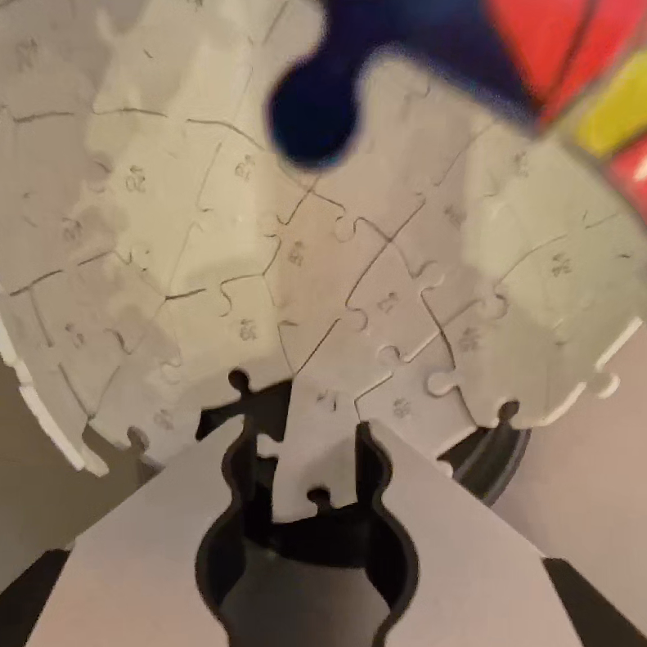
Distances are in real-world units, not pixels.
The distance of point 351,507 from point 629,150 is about 118 mm.
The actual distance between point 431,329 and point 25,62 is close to 92 mm.
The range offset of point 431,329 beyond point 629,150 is 115 mm.
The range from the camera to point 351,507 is 145 mm.
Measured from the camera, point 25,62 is 114 mm away.
